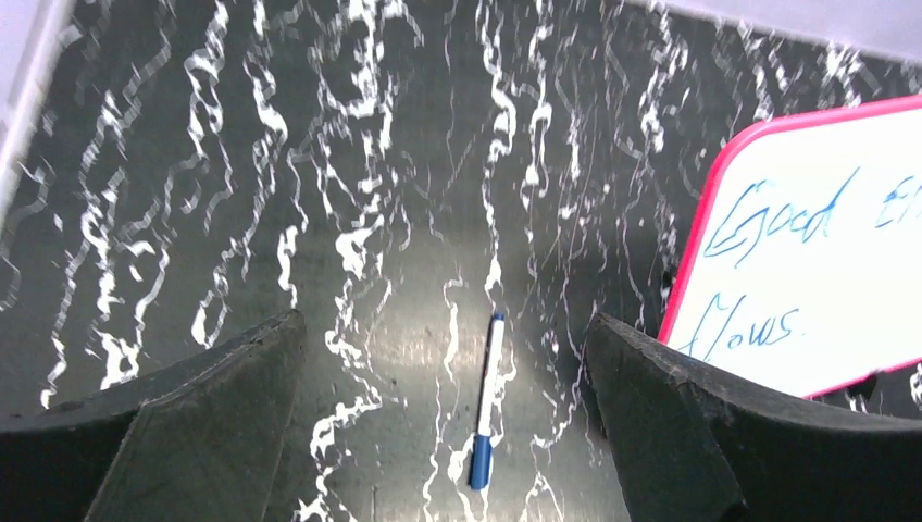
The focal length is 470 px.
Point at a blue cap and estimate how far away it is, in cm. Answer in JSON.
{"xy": [482, 440], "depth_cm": 37.5}
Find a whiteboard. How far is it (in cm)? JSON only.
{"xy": [795, 312], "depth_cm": 33.2}
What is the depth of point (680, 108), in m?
0.523
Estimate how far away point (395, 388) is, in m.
0.377
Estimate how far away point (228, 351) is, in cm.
10.7
